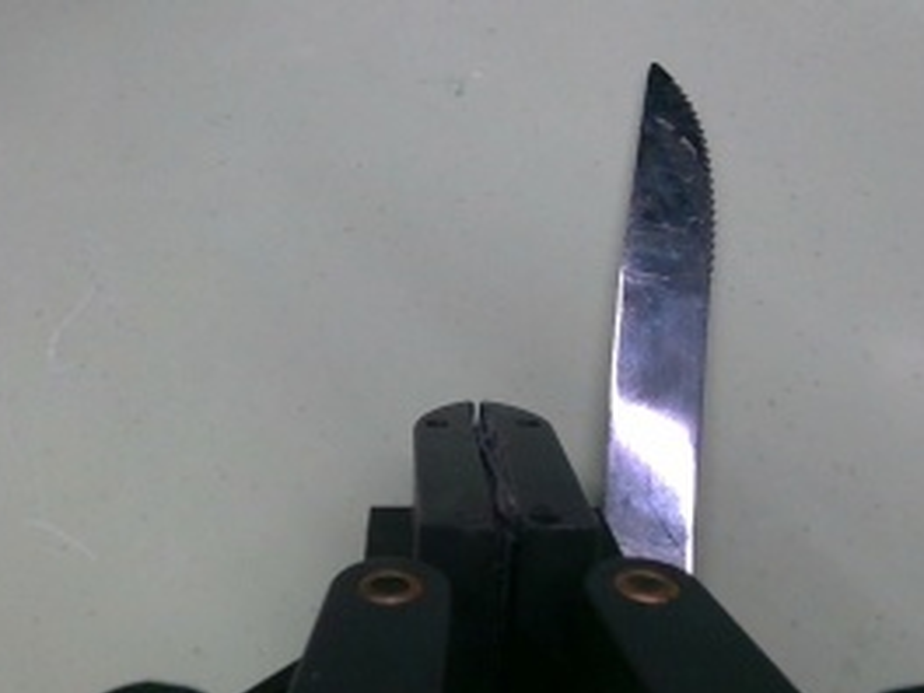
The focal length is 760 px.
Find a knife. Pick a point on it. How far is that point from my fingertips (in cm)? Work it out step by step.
Where the fingertips would meet: at (471, 463), depth ≈ 11.2 cm
Knife: at (666, 229), depth ≈ 13.8 cm
Ahead = object depth - fingertip depth = 13.8 - 11.2 = 2.6 cm
Right of the fingertips ≈ 3.7 cm
Down from the fingertips ≈ -4.1 cm
Total distance = √(ahead² + right² + down²) = √(2.6² + 3.7² + (-4.1)²) = 6.1 cm
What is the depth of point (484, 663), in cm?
7.8
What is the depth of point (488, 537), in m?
0.075
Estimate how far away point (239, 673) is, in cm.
11.3
